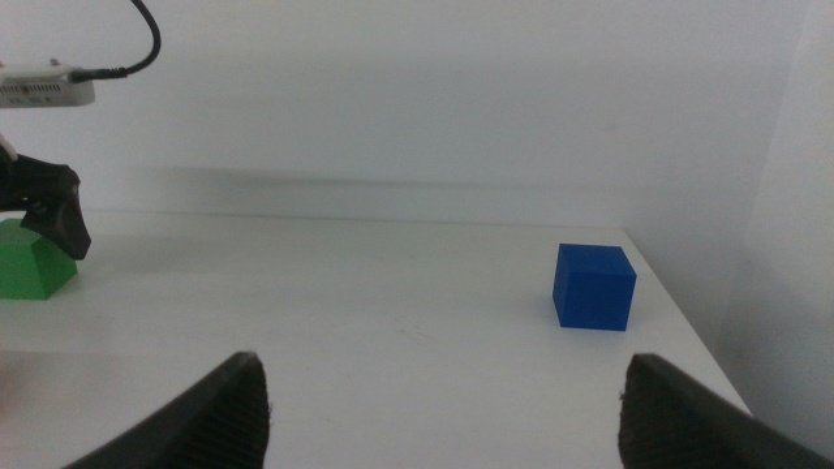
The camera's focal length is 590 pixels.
Question: Please report the distance between the lens and the blue cube at pixel (593,287). Measure in m. No need to be exact. Just the number.
Answer: 0.47

Question: To pick up the blue cube at pixel (593,287), how wide is it across, in m? No need to be exact. Just the number.
Answer: 0.06

